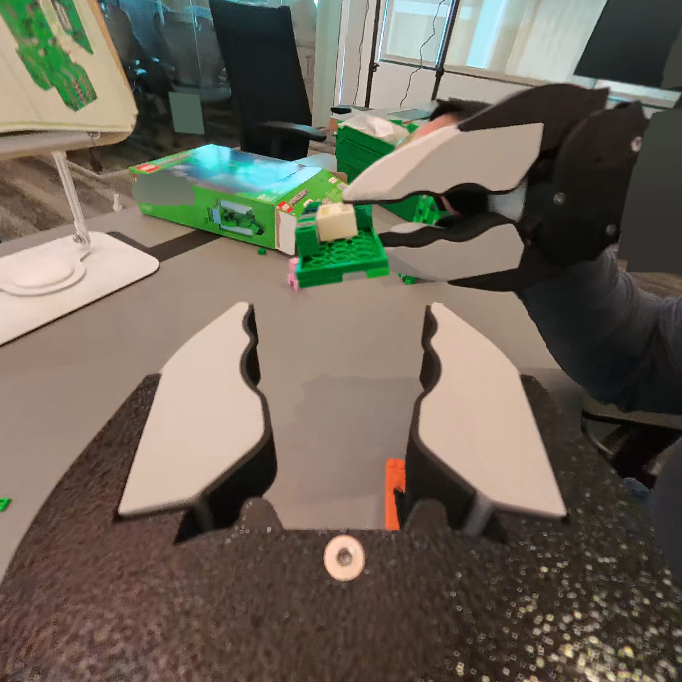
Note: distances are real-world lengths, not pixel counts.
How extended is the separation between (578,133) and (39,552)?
0.720 feet

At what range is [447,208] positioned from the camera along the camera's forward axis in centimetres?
23.3

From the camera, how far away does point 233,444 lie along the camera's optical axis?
0.235ft

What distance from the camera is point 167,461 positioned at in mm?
68

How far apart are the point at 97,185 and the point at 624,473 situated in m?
2.956

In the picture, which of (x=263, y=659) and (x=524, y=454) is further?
(x=524, y=454)

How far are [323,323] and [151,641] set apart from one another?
0.388 metres

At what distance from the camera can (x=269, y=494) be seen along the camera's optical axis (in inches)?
10.65

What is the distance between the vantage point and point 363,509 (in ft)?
0.889

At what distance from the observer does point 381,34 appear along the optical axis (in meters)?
3.596

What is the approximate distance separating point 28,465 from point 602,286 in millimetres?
480

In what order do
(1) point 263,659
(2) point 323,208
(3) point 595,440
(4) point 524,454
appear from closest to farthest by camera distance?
(1) point 263,659 → (4) point 524,454 → (2) point 323,208 → (3) point 595,440

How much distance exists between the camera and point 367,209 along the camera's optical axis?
15.4cm

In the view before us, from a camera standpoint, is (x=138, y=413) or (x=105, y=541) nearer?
(x=105, y=541)

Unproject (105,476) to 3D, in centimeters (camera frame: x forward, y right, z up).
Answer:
(6.5, -4.6, -2.6)

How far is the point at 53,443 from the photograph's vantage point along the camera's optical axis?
0.278 metres

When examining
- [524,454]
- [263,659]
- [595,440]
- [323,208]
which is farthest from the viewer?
[595,440]

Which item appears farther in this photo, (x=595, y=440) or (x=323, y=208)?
(x=595, y=440)

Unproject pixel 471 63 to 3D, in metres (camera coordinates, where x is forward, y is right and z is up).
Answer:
(3.337, 1.357, 2.909)

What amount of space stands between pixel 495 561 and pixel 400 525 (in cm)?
24.0

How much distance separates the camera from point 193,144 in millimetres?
3027

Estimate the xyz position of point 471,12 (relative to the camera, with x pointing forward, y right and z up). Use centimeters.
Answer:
(312.0, 127.8, 324.2)

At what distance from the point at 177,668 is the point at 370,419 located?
0.297 metres
